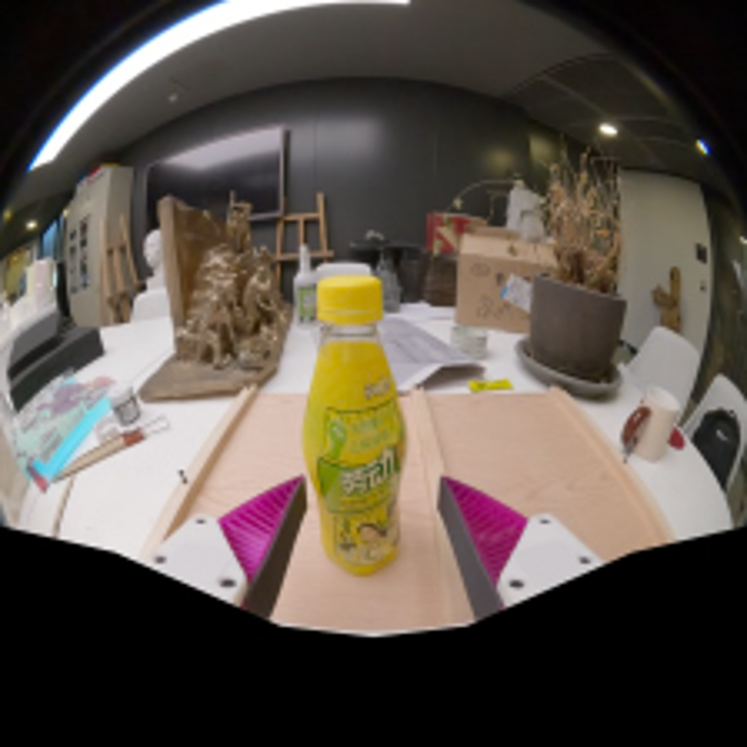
Is the width of the bottle above 3.4 cm? Answer yes or no.

yes

From this vantage point, how far off is the bottle?

14.2 cm

Could you check which is nearer to the camera, the board or the dark pot?

the board

